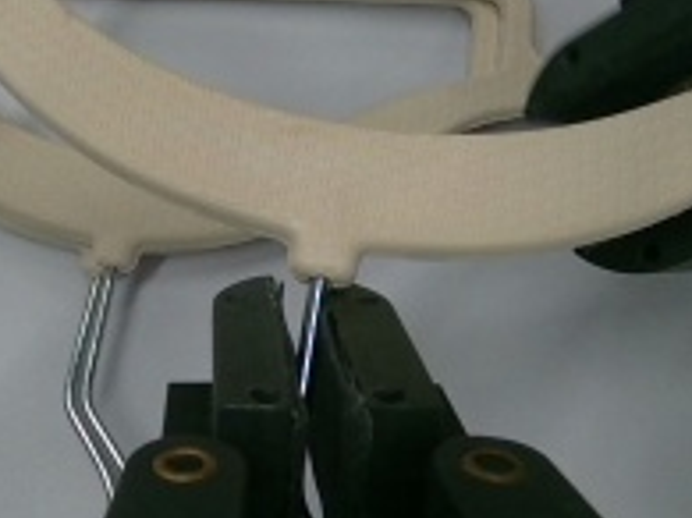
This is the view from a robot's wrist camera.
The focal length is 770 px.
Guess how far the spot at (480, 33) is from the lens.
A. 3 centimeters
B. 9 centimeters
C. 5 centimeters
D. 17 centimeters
D
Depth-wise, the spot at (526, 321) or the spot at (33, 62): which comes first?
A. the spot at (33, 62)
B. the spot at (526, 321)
A
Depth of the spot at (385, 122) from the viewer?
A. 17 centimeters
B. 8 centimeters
A
